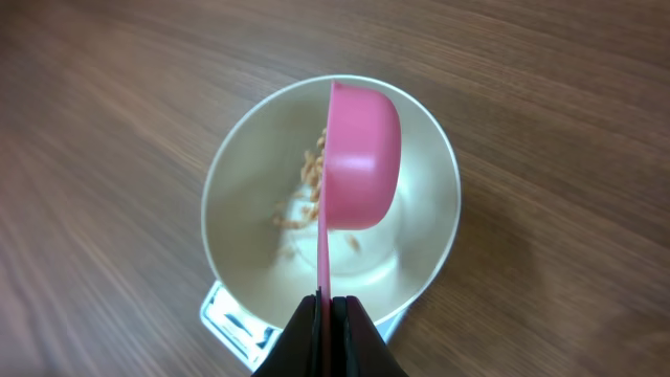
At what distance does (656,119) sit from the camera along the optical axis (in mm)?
258

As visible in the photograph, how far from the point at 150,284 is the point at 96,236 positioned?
0.343 ft

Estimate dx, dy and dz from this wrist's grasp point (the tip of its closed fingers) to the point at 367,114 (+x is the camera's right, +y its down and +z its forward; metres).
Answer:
(0.016, -0.066, 0.050)

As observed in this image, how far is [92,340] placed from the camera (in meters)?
0.352

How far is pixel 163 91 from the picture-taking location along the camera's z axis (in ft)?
1.419

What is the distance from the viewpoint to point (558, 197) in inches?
10.33

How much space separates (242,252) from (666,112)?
33.8 cm

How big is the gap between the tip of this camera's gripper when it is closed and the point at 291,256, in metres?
0.180

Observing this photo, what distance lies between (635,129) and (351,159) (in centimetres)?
26.0

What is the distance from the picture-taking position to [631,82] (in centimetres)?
27.1

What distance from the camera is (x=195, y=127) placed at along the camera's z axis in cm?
39.8

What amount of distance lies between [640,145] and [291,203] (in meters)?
0.275

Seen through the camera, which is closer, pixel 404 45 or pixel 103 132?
pixel 404 45

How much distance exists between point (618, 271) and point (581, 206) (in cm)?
5.0

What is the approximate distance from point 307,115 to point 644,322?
0.889 feet

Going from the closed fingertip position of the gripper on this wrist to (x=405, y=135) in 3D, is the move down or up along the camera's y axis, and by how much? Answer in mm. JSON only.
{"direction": "up", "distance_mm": 71}

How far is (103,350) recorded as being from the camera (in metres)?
0.345

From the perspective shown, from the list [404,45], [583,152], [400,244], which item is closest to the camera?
[400,244]

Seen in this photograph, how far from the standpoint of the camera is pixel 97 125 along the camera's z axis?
0.453 metres

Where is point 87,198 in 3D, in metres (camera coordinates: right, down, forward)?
(-0.302, 0.013, 0.417)

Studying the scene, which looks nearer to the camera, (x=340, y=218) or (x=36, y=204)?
(x=340, y=218)

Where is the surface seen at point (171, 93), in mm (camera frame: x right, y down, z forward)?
(-203, -119, 427)

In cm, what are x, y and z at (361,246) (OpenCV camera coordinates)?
(2.3, 4.4, 25.7)

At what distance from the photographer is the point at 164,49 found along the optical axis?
45.8cm

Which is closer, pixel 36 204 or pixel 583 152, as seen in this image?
pixel 583 152

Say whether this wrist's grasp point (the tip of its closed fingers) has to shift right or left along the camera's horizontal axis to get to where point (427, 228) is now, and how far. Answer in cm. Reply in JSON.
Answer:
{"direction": "right", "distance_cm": 6.5}

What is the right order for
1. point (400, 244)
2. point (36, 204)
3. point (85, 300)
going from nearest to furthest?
1. point (400, 244)
2. point (85, 300)
3. point (36, 204)
